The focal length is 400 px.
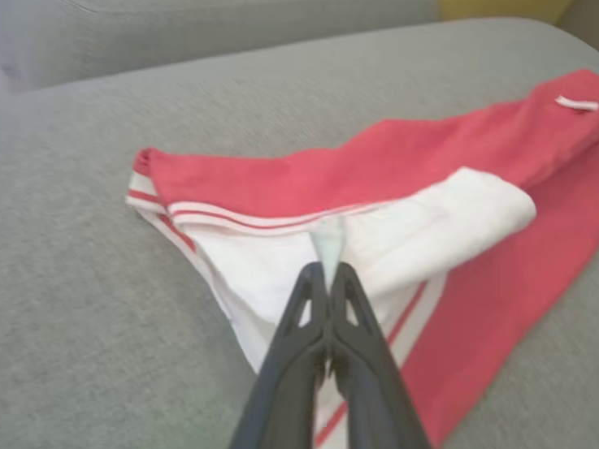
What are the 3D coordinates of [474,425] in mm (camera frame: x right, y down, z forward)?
(80, 92, 171)

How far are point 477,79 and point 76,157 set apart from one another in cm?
33.0

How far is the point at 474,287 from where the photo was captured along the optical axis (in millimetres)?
202

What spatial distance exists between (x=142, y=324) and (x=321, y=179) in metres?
0.110

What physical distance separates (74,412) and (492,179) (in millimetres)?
191

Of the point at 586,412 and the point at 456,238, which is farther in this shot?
the point at 586,412

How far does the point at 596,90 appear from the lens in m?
0.344

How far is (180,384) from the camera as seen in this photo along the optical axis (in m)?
0.158

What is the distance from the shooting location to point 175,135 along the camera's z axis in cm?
24.5

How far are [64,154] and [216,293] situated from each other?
0.408ft

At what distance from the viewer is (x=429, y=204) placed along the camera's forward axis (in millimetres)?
160

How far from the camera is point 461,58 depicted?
15.16 inches

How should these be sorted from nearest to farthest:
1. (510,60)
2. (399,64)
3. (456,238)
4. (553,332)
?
(456,238), (553,332), (399,64), (510,60)

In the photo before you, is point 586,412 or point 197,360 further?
point 586,412

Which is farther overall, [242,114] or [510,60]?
[510,60]

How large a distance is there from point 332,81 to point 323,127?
0.212 feet

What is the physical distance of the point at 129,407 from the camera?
0.495 feet

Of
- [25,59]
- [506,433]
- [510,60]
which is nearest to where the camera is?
[506,433]

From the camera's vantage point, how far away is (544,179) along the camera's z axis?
0.879ft

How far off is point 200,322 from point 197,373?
0.022 metres

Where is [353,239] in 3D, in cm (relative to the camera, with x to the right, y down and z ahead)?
(1.9, 0.6, 14.3)

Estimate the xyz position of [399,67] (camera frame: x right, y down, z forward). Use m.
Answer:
(0.087, -0.137, 0.348)

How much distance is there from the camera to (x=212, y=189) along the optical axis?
0.624 ft
